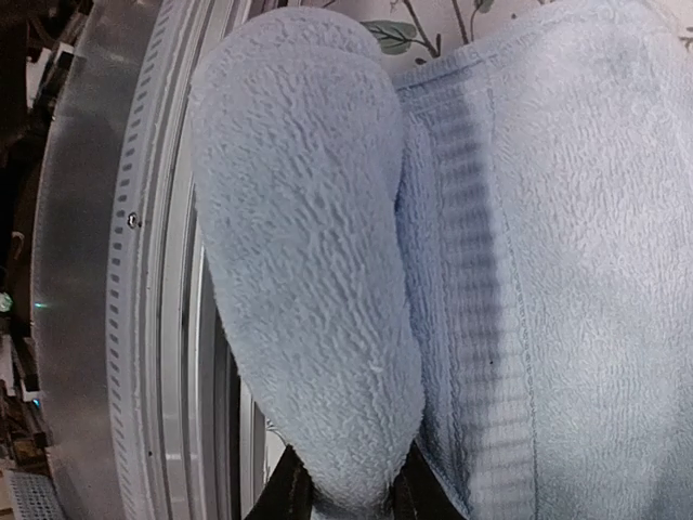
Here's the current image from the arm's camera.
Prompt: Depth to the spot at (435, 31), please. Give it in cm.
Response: 10.8 centimeters

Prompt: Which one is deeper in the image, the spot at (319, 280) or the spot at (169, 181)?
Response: the spot at (169, 181)

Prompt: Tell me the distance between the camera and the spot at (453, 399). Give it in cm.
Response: 9.0 centimeters

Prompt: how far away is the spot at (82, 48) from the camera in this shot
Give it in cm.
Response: 40.3 centimeters

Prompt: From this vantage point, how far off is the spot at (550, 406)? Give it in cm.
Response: 7.6 centimeters

